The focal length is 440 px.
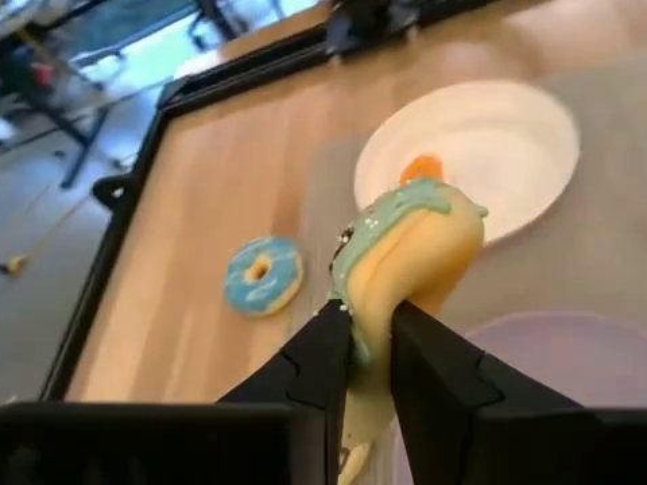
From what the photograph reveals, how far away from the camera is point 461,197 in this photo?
109mm

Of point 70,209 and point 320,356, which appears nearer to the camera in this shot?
point 320,356

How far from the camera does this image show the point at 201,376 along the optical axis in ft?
1.354

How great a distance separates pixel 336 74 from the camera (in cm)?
60.3

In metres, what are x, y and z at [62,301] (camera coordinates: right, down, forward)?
(-1.313, 0.295, 2.162)

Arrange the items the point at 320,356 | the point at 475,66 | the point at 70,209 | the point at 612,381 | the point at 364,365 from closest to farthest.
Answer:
the point at 320,356 < the point at 364,365 < the point at 612,381 < the point at 475,66 < the point at 70,209

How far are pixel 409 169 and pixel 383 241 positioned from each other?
32.3cm

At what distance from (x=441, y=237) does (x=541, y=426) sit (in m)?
0.064

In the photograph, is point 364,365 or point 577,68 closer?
point 364,365

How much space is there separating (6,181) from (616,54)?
4.077m

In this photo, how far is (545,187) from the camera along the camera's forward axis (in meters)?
0.354

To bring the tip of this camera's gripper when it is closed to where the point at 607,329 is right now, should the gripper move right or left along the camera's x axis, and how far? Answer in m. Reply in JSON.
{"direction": "right", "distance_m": 0.178}

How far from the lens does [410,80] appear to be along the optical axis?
52.9cm

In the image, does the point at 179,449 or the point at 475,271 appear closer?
the point at 179,449

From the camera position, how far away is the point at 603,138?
373mm

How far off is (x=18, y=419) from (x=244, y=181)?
536 mm

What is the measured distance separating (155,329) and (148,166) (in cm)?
31.0

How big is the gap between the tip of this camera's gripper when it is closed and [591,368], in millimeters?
240

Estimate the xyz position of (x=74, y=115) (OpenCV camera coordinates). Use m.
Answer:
(-1.973, -1.011, 3.418)

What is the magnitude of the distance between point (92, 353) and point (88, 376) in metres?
0.028

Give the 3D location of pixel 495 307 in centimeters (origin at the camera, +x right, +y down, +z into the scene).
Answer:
(13.0, 4.9, 33.0)

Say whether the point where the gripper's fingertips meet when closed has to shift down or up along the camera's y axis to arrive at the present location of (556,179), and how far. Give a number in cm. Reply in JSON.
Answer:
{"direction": "up", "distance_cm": 7.0}

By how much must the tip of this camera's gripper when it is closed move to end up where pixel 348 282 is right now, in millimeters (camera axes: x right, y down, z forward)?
(-3, -11, -9)

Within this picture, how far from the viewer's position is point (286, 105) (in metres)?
0.615

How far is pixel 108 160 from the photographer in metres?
2.826

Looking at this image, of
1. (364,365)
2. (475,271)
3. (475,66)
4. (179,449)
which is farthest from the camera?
(475,66)

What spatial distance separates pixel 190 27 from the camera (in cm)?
318.4
